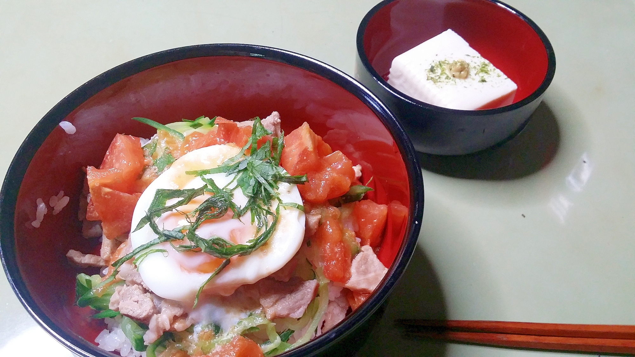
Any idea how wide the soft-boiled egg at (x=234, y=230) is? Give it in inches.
2.3 in

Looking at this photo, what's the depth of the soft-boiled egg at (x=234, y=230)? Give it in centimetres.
18.4 cm

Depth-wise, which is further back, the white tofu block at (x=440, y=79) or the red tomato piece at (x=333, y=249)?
the white tofu block

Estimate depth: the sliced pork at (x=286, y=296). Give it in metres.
0.186 m

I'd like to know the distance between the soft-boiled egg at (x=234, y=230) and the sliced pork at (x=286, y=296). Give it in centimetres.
3.0 cm

